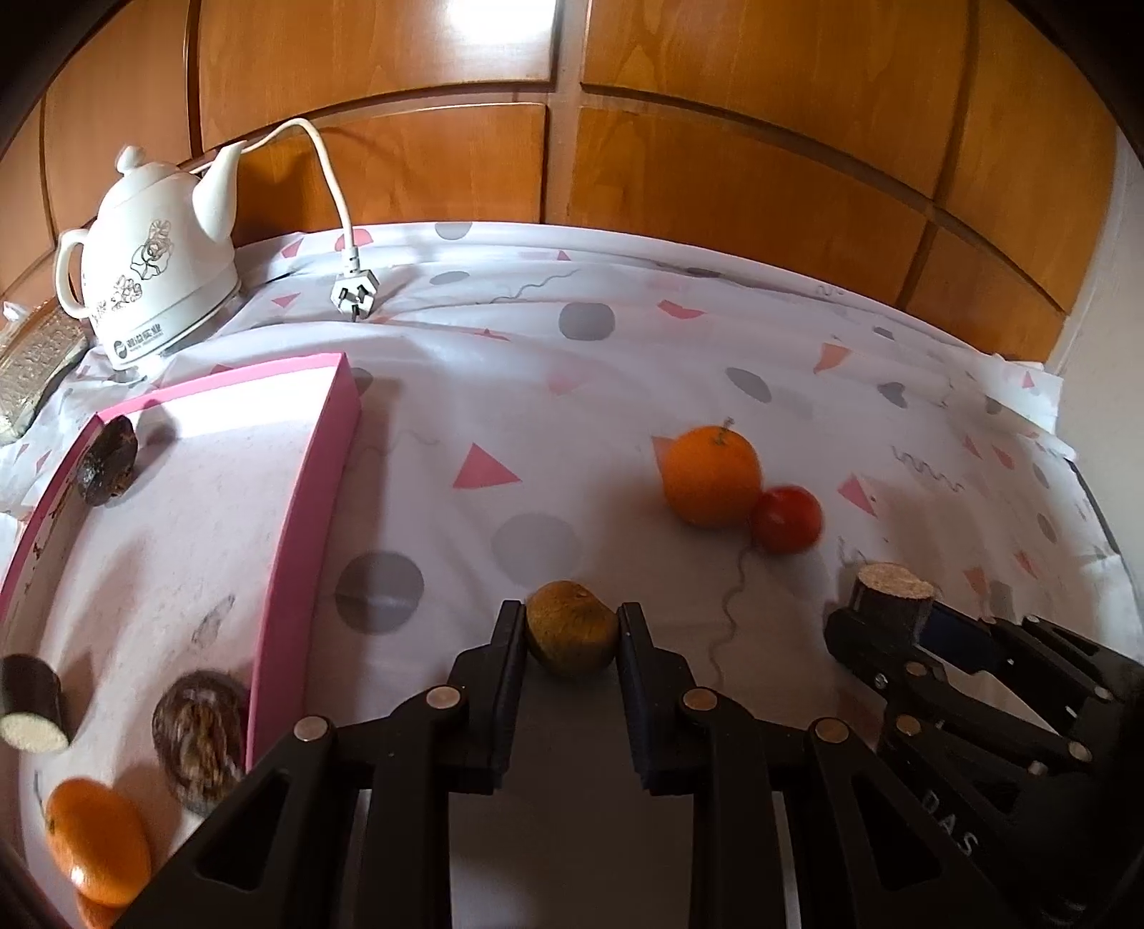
With the origin at the small brown-green fruit near 573,638 and x increasing to the left in the image, is the red tomato near 787,520's x coordinate positive or negative?

Negative.

To widen the gap between the small brown-green fruit near 573,638 and the red tomato near 787,520 by moving only the small brown-green fruit near 573,638, should it be shoved right or left in the image?

Left.

